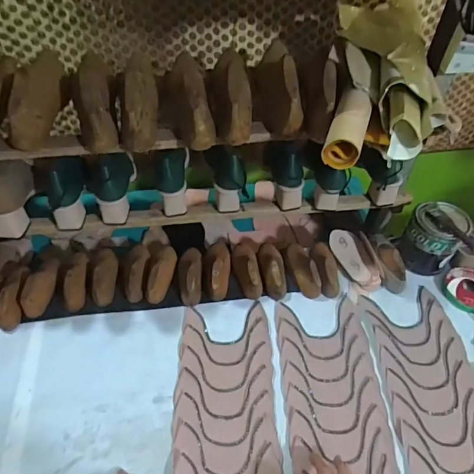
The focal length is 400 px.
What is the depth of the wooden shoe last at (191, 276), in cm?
81.8
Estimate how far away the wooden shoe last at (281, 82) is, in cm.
70.3
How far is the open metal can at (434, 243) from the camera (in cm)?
83.6
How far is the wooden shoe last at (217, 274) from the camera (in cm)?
83.4
